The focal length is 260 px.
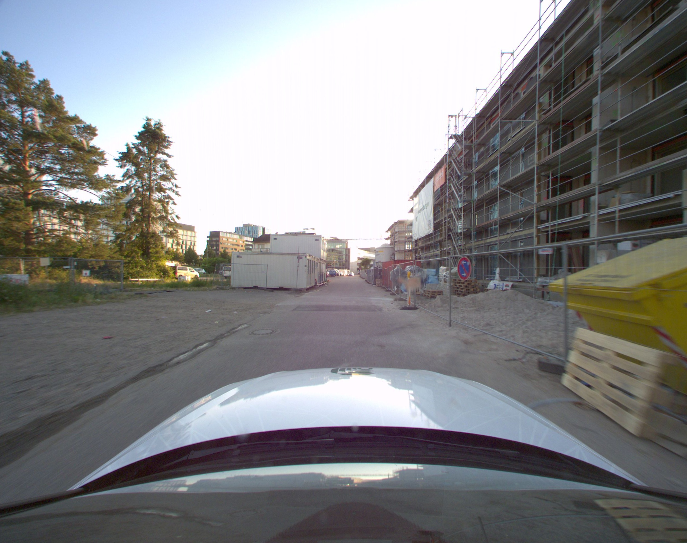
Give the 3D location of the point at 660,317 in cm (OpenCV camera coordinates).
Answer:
(350, 53, 288)

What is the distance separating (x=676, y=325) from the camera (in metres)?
2.85

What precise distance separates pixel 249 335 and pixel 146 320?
3562 millimetres

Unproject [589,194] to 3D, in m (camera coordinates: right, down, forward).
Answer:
(9.78, -3.03, 10.43)

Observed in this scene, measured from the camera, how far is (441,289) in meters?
16.4

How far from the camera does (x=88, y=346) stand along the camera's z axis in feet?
16.3

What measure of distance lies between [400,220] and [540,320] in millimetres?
49667

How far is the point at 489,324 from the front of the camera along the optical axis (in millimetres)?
7179

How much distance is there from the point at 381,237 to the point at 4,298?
114 ft

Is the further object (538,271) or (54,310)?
(538,271)

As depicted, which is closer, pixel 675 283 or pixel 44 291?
pixel 675 283

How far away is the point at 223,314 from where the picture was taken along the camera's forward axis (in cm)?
897

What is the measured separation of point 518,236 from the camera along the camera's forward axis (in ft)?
50.0

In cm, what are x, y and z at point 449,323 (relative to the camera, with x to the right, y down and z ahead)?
(285, 149, 726)

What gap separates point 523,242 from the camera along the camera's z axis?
49.9ft

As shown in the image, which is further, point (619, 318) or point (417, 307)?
point (417, 307)

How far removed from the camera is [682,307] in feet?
9.39

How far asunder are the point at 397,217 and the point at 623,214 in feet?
152

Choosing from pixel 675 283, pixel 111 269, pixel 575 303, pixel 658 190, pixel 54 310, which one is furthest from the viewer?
pixel 111 269

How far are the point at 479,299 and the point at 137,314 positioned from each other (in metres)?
12.4

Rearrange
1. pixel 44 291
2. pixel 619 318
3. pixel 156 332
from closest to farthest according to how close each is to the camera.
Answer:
1. pixel 619 318
2. pixel 156 332
3. pixel 44 291

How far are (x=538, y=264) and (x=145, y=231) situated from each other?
39216mm

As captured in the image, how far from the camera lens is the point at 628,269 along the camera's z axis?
11.0ft
